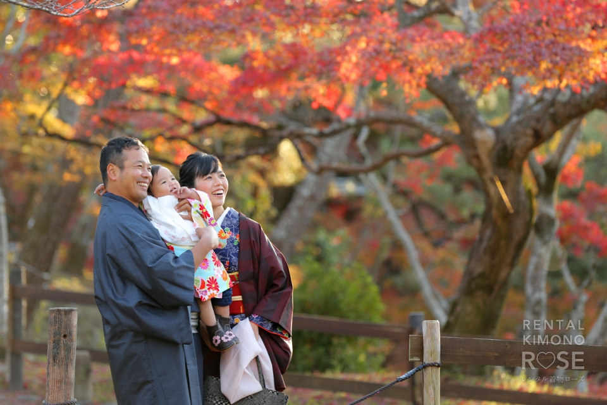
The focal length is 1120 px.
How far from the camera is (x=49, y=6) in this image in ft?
21.1

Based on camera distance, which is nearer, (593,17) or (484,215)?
(593,17)

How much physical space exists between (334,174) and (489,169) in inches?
359

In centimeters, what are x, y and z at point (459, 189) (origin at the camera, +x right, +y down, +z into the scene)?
(346, -29, 2492)

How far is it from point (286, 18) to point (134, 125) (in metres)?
7.33

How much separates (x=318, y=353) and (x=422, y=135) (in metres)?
12.7

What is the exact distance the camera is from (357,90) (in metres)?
18.5

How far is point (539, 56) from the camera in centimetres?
891

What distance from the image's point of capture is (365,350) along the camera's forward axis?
1537cm

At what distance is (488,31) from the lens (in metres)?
9.69

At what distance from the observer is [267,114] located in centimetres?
1820

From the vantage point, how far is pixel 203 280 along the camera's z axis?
208 inches

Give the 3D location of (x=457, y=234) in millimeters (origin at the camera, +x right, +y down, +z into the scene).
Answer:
(3140, 651, 22906)

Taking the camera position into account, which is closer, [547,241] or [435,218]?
[547,241]

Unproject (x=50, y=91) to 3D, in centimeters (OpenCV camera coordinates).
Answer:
(-358, -157, 1590)

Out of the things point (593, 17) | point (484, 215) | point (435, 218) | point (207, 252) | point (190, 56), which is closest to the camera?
point (207, 252)

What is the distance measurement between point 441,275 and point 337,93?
9375 millimetres

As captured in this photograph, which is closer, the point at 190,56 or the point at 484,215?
the point at 484,215

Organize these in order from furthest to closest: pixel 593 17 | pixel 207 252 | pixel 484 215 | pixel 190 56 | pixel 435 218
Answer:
pixel 435 218 > pixel 190 56 > pixel 484 215 > pixel 593 17 > pixel 207 252

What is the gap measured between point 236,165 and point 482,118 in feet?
37.5

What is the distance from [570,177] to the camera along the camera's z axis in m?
18.3

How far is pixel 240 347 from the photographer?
17.8 ft

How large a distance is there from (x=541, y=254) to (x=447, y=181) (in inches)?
449
